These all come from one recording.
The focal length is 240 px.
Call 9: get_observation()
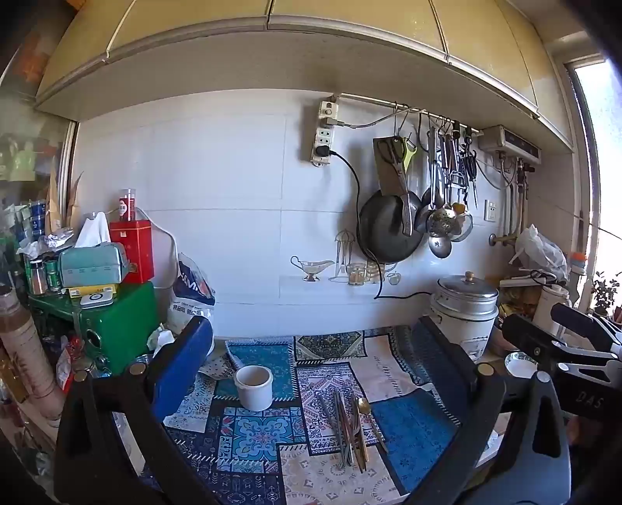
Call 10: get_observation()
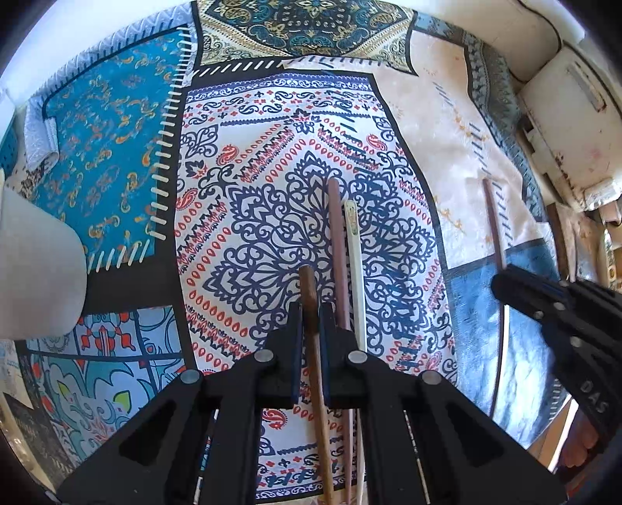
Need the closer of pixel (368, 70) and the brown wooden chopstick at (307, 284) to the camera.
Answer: The brown wooden chopstick at (307, 284)
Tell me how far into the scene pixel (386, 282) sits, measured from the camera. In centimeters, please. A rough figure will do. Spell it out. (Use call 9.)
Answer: Seventy-seven centimetres
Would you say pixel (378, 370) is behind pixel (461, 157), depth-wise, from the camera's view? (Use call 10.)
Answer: Nope
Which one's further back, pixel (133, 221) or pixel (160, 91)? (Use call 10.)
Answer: Pixel (160, 91)
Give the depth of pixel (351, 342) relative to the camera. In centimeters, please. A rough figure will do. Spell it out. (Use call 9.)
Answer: Seventy-seven centimetres
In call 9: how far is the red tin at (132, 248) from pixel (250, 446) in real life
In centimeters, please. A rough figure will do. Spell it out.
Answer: Sixty-one centimetres
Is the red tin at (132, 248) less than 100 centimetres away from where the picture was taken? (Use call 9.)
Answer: Yep
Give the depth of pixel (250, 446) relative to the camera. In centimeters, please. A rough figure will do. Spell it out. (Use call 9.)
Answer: Thirty-six centimetres
